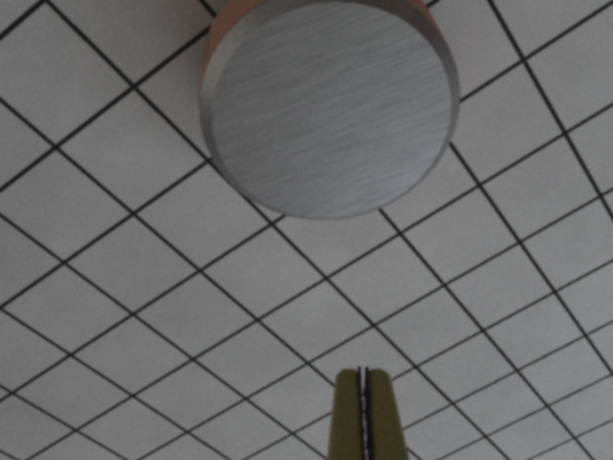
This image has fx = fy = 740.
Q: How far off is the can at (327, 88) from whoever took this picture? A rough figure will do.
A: It's 0.23 m away.
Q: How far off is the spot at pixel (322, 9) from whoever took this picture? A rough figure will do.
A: It's 0.22 m away.
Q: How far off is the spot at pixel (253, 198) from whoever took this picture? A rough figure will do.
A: It's 0.26 m away.
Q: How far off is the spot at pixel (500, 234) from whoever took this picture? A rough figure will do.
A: It's 0.32 m away.
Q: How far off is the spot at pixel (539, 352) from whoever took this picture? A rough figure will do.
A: It's 0.37 m away.
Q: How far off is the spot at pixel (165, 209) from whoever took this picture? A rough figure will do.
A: It's 0.30 m away.
